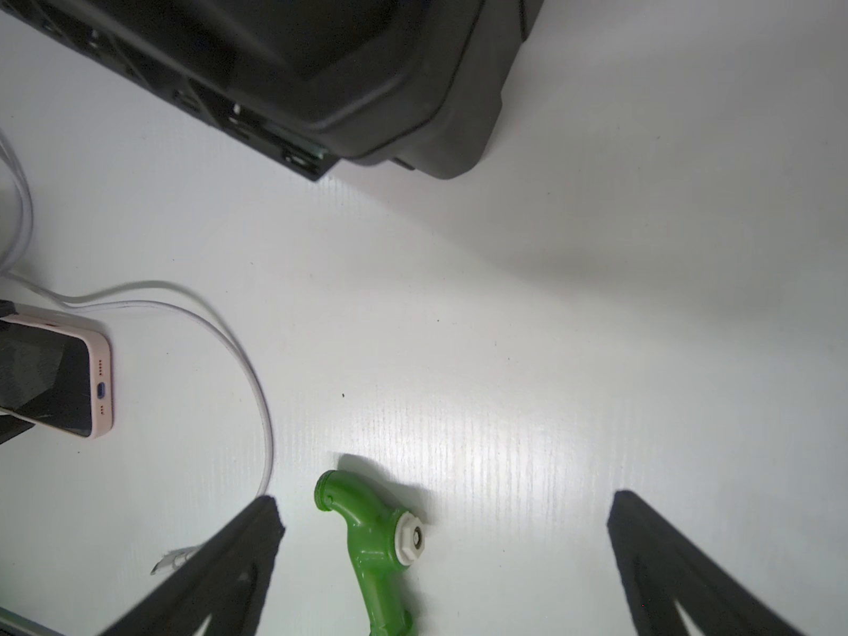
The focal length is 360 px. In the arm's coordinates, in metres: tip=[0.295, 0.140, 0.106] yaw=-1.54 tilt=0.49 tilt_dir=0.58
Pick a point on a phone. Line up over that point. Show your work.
Phone: pixel (38, 363)
Where the gripper would land: (493, 408)
Gap right in the picture ~ -0.356 m
Gap up in the picture ~ 0.004 m
Picture right, in the arm's axes = (cos(yaw), sin(yaw)) = (cos(-1.54), sin(-1.54)) = (0.031, -1.000)
Picture up, in the arm's axes = (-sin(yaw), cos(yaw)) = (1.000, 0.031)
Move = gap right * picture right + gap up * picture up = -0.356 * (0.031, -1.000) + 0.004 * (1.000, 0.031) = (-0.007, 0.356) m
Goal = tip + move = (0.295, 0.140) + (-0.007, 0.356) = (0.288, 0.496) m
Distance to move = sqrt((-0.007)**2 + 0.356**2) = 0.356 m
Lined up already (within 0.02 m)? 0.356 >= 0.02, so no
